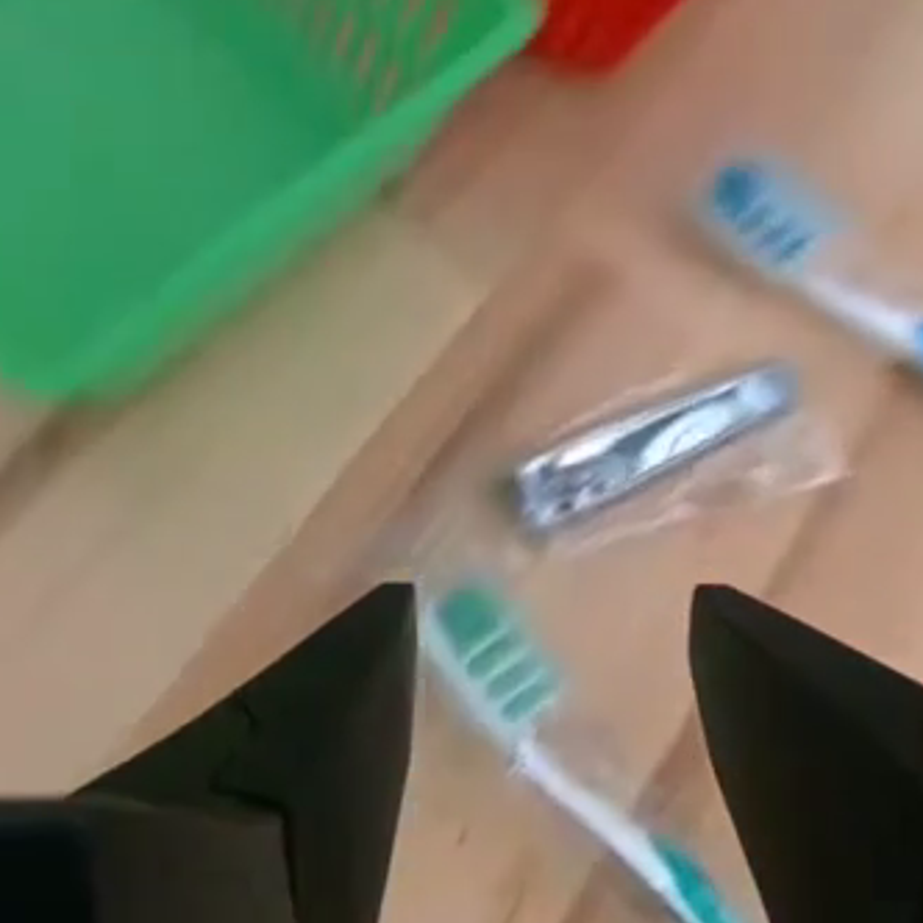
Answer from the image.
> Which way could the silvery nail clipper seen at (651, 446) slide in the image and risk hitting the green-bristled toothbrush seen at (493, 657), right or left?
Left.
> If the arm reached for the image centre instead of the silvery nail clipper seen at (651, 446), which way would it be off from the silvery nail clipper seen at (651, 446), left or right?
Left.
